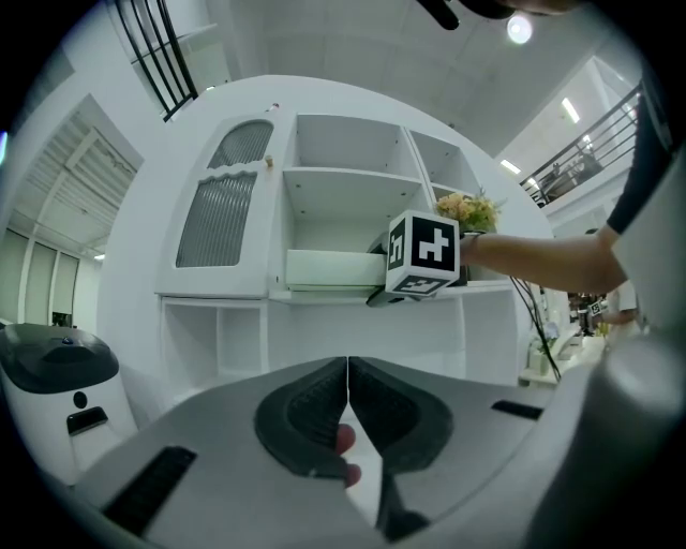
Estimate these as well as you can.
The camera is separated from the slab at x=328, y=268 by 0.276 metres.
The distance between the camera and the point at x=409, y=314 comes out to 0.571 metres.
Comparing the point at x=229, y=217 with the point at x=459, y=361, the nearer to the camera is the point at x=229, y=217.
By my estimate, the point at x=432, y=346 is 0.552 metres from the camera.
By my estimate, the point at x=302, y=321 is 0.521 metres from the camera.
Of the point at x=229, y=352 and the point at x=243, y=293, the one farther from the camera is the point at x=229, y=352.
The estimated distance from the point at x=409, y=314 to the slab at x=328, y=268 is 0.433 metres.
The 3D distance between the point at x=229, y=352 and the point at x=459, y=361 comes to 0.886 metres.
